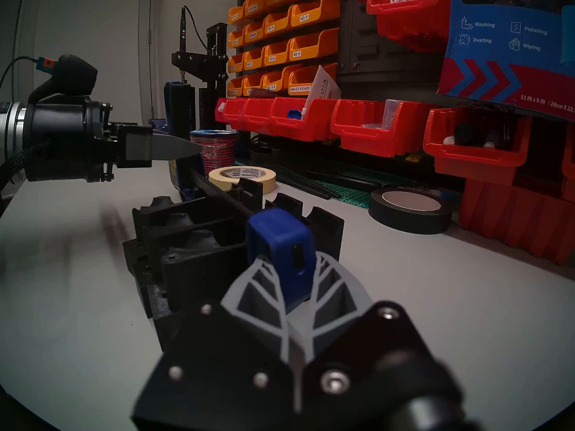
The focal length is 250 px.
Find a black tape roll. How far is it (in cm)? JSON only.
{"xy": [405, 209], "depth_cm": 30.4}
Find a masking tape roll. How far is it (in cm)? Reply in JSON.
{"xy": [221, 177], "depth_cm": 39.8}
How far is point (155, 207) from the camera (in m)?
0.188
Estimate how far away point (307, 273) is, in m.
0.115
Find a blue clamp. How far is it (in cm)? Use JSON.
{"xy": [276, 235], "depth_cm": 11.1}
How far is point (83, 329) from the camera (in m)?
0.134
